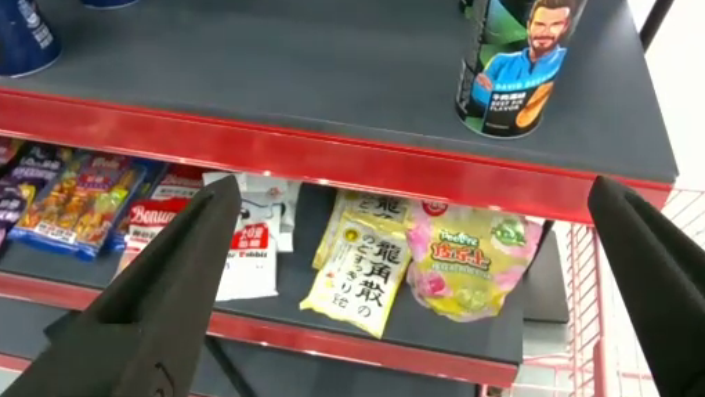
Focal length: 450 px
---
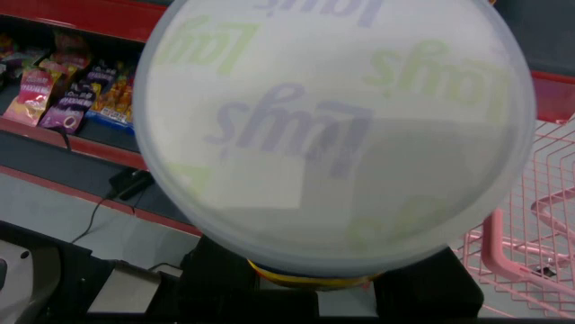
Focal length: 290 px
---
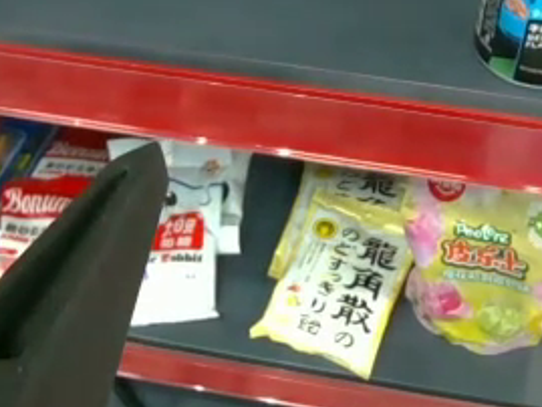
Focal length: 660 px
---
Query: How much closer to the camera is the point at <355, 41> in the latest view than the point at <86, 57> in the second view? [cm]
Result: 52 centimeters.
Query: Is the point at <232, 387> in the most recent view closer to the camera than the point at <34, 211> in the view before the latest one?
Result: Yes.
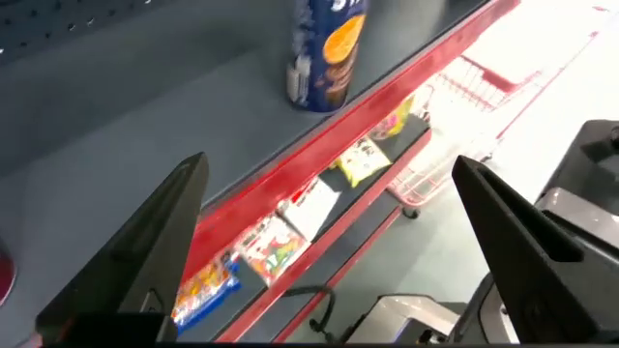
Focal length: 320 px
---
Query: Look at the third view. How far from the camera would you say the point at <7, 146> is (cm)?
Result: 86 centimeters.
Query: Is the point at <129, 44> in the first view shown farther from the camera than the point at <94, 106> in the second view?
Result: No.
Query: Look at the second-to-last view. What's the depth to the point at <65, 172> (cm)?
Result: 83 centimeters.
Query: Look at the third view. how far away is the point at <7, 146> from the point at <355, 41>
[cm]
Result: 63 centimeters.
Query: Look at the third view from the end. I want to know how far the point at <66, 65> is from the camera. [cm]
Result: 84 centimeters.
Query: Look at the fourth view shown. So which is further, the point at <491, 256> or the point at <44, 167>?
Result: The point at <44, 167>.
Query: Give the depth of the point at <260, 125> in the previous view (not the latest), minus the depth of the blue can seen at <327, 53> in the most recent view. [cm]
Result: 7 centimeters.
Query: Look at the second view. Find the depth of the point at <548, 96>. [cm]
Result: 25 centimeters.
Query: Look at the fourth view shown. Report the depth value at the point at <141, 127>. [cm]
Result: 31 centimeters.
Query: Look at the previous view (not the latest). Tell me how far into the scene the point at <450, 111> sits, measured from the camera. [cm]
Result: 32 centimeters.
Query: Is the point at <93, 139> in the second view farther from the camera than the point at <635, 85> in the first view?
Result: Yes.
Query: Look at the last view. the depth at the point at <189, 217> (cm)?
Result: 11 centimeters.
